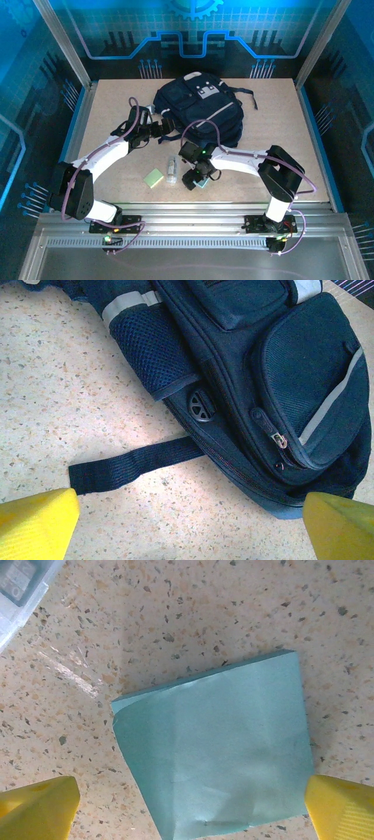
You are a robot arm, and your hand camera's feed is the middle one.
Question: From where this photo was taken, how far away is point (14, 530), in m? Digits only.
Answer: 0.06

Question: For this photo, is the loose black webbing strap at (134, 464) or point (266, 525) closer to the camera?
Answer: loose black webbing strap at (134, 464)

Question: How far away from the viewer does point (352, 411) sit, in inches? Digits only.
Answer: 11

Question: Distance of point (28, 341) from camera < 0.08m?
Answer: No.

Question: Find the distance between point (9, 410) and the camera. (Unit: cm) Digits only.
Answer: 17

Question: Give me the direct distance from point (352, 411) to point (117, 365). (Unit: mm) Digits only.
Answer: 285

